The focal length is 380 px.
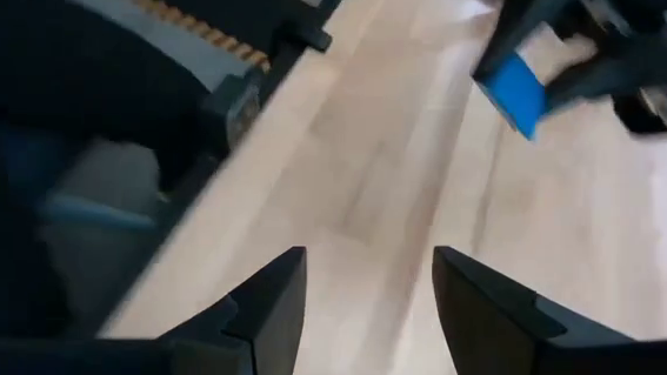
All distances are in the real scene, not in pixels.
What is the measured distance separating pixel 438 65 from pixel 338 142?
18.2cm

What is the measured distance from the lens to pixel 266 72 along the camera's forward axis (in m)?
0.39

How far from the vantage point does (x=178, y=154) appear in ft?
1.05

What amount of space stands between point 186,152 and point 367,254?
0.17 m

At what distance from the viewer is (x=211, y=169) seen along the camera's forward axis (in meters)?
0.32

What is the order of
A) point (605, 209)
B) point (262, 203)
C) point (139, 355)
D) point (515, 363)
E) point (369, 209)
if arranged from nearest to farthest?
point (139, 355)
point (515, 363)
point (262, 203)
point (369, 209)
point (605, 209)

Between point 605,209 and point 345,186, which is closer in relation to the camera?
point 345,186

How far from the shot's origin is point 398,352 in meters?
0.28

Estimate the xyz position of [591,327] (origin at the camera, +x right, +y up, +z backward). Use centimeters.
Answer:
(4.2, -2.3, -6.1)

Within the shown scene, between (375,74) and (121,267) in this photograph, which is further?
(375,74)

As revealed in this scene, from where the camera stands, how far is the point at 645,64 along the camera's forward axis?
0.19 meters

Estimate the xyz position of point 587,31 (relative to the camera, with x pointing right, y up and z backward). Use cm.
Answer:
(14.7, 9.1, -22.2)

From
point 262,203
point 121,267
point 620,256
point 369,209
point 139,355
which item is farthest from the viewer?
point 620,256

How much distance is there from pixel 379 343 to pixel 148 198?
20.9 cm

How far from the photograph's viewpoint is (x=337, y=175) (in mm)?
344

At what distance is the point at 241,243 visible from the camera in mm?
292

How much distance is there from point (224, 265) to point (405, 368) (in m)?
0.15

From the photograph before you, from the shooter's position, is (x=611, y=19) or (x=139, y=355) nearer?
(x=139, y=355)

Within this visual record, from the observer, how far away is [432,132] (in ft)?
1.31

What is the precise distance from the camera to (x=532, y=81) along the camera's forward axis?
0.667 feet

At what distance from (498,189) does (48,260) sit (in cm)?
39.0

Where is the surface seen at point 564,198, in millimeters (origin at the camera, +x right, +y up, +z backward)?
(241, -11, -397)

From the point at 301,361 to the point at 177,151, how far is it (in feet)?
0.65
